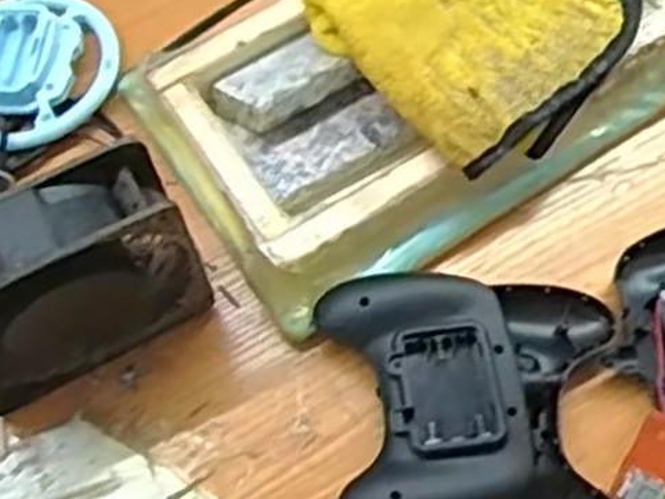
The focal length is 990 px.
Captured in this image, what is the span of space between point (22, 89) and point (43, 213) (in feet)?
0.519

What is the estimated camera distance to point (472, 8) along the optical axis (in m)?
0.499

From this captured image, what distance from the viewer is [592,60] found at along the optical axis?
0.487m

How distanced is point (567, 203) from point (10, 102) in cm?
30.1

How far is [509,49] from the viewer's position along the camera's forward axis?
1.623 feet

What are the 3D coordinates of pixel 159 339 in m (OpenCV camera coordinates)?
(-0.086, 0.044, 0.489)

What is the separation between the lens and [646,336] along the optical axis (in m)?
0.478

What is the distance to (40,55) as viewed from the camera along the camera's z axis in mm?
531

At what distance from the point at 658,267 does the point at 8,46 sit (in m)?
0.361

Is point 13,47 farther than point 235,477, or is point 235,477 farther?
point 13,47

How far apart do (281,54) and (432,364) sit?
183 millimetres

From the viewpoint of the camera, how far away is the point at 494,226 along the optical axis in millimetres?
511

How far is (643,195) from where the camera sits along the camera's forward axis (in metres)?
0.522

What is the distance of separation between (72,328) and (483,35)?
0.245m

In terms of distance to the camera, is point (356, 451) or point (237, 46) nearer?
point (356, 451)

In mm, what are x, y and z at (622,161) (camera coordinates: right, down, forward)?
(154, -47, 529)

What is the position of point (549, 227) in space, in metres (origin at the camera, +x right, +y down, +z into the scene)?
(0.113, -0.011, 0.516)

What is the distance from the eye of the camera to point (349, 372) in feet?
1.587

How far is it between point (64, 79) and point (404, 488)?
0.285 meters

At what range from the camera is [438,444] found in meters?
0.438
